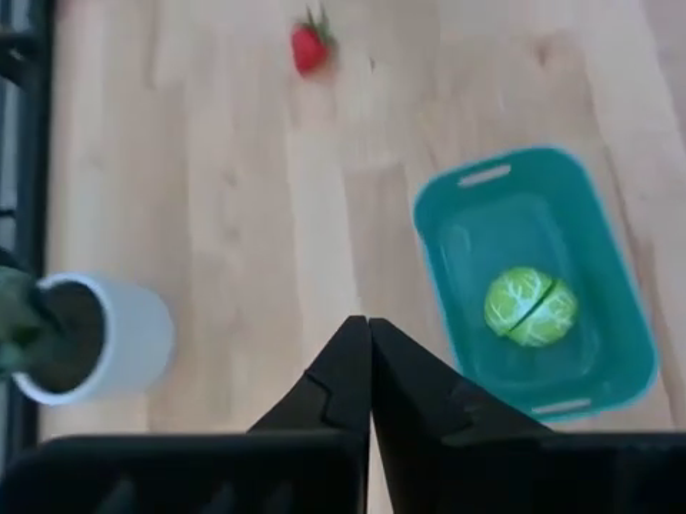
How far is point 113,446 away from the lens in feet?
0.112

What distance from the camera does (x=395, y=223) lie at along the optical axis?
356 mm

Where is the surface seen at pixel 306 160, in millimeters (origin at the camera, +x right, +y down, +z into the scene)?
(-31, -80, 385)

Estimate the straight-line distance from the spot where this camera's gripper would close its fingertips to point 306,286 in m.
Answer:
0.257

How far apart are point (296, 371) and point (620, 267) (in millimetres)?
226

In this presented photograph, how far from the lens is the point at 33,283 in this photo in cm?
27.0

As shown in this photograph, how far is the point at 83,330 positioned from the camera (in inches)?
12.89

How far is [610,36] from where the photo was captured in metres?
0.343

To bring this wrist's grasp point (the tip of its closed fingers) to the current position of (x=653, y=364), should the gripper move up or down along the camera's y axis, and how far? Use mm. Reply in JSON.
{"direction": "down", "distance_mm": 36}

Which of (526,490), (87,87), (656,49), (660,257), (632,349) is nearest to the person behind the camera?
(526,490)

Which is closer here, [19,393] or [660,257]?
[660,257]

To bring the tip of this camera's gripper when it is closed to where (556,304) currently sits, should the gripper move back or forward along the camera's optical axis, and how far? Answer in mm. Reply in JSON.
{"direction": "forward", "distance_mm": 169}

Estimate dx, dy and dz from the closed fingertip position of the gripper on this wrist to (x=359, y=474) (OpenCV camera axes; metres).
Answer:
(-0.006, -0.002, -0.072)

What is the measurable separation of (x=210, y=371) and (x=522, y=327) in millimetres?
238

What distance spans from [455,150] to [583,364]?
0.175 meters

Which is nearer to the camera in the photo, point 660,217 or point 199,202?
point 660,217

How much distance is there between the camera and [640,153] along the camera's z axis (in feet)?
1.057

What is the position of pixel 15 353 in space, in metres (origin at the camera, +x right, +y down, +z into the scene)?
(-0.178, 0.052, 0.243)

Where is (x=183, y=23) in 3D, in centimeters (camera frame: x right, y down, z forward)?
(-15.6, -22.8, 44.6)

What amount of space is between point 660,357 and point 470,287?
123 mm

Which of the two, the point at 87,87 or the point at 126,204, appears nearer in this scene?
the point at 126,204

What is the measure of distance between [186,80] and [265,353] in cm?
26.7

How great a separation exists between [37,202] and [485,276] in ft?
1.365

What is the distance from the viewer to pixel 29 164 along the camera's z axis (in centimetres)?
44.4

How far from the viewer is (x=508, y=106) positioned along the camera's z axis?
0.353 meters

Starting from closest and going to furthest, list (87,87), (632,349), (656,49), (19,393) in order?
(632,349)
(656,49)
(19,393)
(87,87)

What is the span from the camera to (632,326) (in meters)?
0.262
